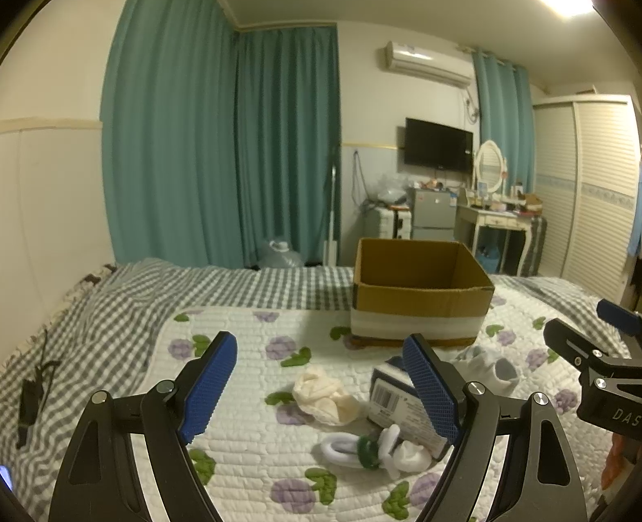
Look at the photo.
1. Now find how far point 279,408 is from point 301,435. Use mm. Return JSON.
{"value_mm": 47}
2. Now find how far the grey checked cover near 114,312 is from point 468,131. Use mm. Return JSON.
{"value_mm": 2568}
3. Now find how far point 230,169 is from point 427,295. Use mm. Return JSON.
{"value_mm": 1902}
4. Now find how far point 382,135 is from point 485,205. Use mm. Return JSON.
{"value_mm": 1072}
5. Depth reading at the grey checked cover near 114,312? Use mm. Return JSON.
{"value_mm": 316}
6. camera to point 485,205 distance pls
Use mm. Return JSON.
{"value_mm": 1790}
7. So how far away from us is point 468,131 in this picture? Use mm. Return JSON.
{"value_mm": 1782}
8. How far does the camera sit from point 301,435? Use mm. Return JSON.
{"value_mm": 223}
